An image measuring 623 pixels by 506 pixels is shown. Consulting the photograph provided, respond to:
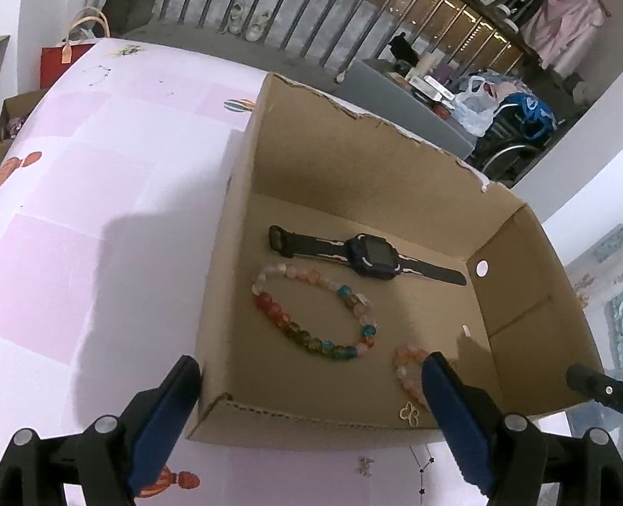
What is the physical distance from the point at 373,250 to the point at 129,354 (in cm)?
21.7

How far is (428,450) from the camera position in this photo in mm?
207

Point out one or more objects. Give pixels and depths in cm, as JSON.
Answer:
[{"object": "cardboard box", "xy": [338, 181], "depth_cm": 28.8}, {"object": "pink bench", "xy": [99, 233], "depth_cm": 20.1}]

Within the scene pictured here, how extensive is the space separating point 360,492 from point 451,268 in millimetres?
267

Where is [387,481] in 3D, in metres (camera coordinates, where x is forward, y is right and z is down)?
(0.180, 0.053, 0.157)

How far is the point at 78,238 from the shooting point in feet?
0.63

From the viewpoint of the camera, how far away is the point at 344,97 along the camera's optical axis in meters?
1.16

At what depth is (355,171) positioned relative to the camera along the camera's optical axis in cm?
28.1

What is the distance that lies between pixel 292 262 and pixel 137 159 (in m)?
0.17

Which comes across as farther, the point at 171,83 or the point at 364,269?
the point at 171,83

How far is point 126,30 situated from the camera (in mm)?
1302

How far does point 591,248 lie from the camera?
3.976 feet

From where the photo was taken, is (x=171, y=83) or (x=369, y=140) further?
(x=171, y=83)

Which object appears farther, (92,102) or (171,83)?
(171,83)

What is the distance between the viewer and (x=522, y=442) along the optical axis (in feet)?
0.19

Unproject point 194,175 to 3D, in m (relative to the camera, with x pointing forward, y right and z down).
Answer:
(0.275, -0.104, -0.071)

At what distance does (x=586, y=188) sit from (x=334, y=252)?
51.33 inches

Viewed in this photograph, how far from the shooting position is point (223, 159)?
0.30m
